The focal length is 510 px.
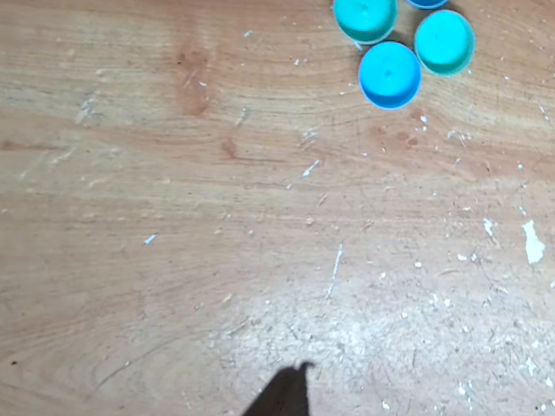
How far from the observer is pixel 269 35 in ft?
0.697

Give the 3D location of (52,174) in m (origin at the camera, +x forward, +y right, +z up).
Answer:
(0.232, -0.080, 0.015)

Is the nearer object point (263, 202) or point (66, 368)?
point (263, 202)

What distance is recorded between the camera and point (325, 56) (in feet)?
0.698

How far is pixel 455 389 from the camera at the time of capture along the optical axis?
0.816ft

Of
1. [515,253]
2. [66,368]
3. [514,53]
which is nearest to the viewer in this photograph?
[514,53]

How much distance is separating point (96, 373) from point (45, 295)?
0.035 m

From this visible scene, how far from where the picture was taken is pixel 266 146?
0.224 metres

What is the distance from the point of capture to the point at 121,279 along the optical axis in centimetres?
24.2

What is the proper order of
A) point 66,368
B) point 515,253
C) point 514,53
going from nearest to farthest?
point 514,53 → point 515,253 → point 66,368

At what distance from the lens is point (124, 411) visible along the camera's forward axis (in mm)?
256

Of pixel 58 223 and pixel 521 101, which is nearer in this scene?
pixel 521 101

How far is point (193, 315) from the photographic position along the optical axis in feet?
0.801

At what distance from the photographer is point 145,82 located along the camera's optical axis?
0.221 meters

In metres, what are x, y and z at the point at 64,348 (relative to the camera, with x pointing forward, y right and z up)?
(0.250, -0.076, -0.047)

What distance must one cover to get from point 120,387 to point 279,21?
153 mm

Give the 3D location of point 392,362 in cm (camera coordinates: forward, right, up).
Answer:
(24.6, 5.4, -6.6)

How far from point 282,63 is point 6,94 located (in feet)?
0.321

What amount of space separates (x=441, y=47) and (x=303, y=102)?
6.3 centimetres

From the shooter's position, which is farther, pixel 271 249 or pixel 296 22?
pixel 271 249

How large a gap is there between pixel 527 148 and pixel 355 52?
0.090 metres

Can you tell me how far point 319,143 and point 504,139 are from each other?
8.4cm

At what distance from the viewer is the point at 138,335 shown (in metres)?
0.247
